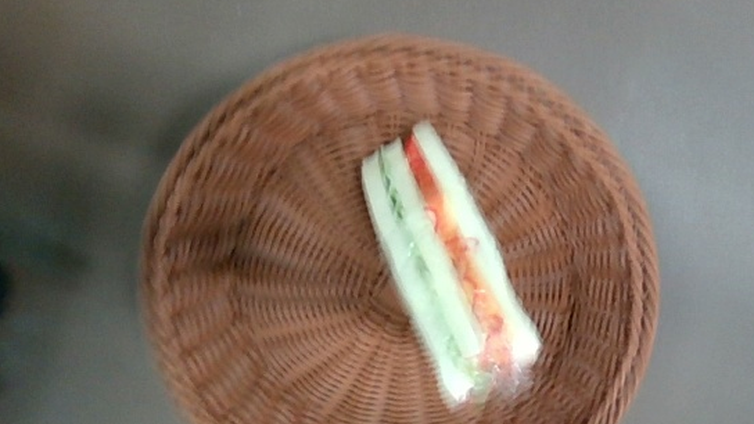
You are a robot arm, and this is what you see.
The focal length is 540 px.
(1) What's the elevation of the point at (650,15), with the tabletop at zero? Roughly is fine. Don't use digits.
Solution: Zero inches
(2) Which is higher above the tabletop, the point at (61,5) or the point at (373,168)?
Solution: The point at (373,168)
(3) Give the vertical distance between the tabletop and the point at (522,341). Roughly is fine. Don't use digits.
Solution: Five inches
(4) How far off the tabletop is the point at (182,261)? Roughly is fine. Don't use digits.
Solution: Two inches
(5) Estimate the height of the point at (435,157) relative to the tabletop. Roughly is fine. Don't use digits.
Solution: Two inches
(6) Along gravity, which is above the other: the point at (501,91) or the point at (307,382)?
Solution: The point at (501,91)
